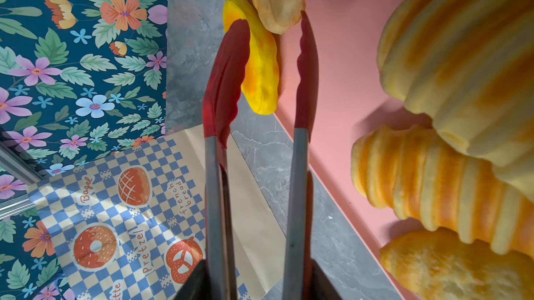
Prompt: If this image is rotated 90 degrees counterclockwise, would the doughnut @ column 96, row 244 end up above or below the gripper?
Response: below

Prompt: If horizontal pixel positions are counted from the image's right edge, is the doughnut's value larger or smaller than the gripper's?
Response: larger

